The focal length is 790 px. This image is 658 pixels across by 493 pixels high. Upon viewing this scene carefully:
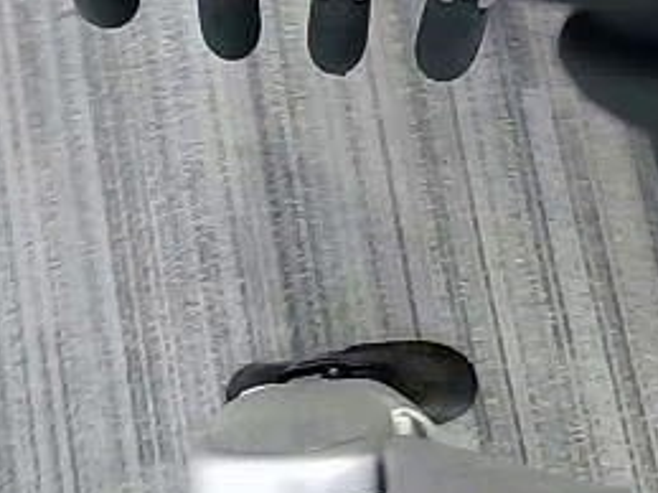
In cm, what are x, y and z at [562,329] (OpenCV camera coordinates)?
(17.7, 6.2, 61.5)

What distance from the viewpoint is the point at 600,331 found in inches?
24.30

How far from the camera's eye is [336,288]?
0.606 meters

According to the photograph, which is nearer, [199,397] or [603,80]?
[603,80]

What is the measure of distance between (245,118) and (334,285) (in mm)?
148

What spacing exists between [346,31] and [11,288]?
471 mm

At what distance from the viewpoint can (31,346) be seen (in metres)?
0.582

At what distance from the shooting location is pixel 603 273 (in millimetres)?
623

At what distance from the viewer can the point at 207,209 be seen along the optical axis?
606 millimetres

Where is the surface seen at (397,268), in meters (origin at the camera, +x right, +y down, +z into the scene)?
(0.053, 0.016, 0.612)

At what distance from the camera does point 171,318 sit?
1.945 ft

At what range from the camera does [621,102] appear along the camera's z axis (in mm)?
62

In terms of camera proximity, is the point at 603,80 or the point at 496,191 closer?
the point at 603,80

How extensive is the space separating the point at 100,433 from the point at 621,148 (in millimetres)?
453

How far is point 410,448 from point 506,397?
36.4 centimetres

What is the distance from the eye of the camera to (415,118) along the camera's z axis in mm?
628

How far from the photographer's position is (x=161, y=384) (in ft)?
1.923

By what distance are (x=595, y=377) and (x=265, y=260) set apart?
0.263 m

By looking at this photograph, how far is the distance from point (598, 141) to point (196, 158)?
0.313 metres

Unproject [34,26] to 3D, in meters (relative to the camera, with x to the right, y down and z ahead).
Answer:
(-0.231, -0.173, 0.614)

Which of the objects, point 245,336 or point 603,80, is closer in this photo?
point 603,80
